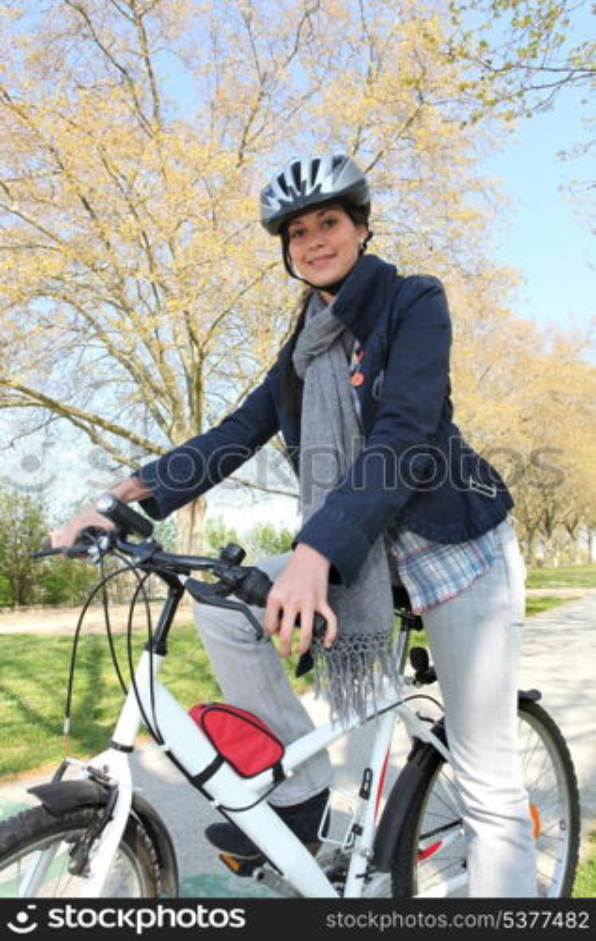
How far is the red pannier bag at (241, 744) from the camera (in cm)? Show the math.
Edges: (198, 704), (259, 775)
Real size ~ 22.7 cm
Size in the image = sqrt((259 - 198)**2 + (775 - 704)**2) = 94 px
Focal length ~ 810 px
Distance from the camera = focal length * real size / size in the image = 810 * 22.7 / 94 = 195.6 cm
